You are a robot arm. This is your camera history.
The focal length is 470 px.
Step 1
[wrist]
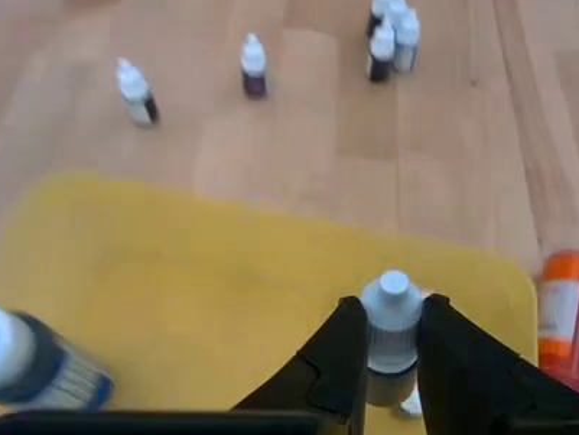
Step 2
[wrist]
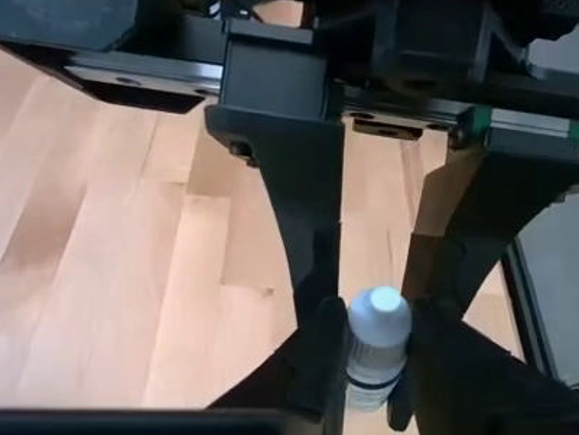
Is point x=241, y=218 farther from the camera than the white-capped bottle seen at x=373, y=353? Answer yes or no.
yes

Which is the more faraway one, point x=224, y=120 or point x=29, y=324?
point x=29, y=324

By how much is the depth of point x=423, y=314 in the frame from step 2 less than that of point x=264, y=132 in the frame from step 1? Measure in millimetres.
253mm

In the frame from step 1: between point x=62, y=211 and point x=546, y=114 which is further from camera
point x=546, y=114

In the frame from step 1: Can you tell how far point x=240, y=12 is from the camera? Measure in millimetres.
~410mm

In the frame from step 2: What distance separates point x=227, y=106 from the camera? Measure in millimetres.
~107mm

